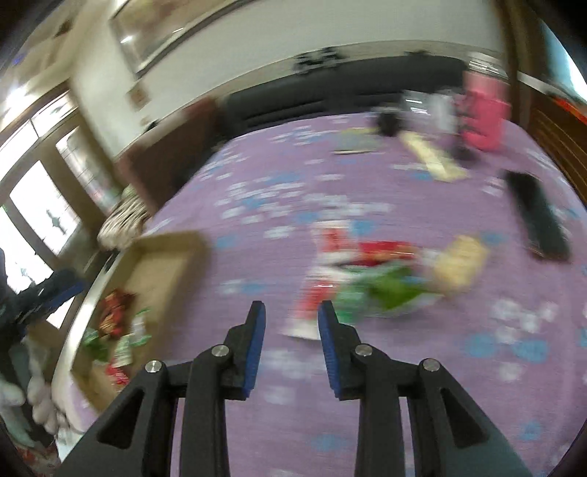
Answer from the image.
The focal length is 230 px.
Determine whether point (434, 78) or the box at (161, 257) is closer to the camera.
box at (161, 257)

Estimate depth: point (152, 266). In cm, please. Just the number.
34.3

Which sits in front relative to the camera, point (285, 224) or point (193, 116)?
point (285, 224)

